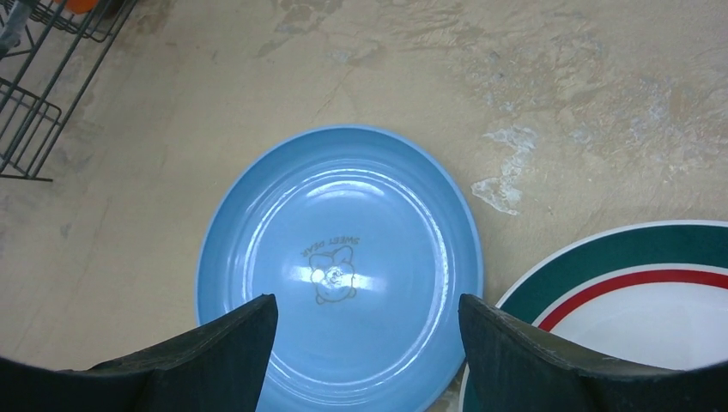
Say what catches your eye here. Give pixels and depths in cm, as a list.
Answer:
- white teal-rimmed plate (652, 300): 17.8 cm
- plain blue plate (343, 249): 25.8 cm

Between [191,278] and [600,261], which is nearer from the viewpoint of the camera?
[600,261]

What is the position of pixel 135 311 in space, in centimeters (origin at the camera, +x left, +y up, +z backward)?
(20.2, -8.6, -31.7)

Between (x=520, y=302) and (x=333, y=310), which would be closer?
(x=520, y=302)

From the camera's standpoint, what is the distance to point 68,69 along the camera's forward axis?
451 millimetres

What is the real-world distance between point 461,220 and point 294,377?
149 millimetres

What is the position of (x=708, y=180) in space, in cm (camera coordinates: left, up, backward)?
(-18.2, 1.6, -19.8)

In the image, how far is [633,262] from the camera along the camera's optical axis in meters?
0.177

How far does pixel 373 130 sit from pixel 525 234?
0.380 feet

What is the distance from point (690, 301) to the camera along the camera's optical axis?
0.172m

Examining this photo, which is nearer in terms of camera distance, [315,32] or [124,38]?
[315,32]

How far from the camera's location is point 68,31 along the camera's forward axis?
0.456 m

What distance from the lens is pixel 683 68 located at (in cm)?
21.6

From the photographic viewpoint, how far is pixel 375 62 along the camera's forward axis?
0.966 feet

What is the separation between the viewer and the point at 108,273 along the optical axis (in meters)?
0.340

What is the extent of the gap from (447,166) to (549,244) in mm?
80

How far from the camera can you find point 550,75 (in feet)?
0.797

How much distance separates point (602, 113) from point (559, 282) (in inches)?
4.50
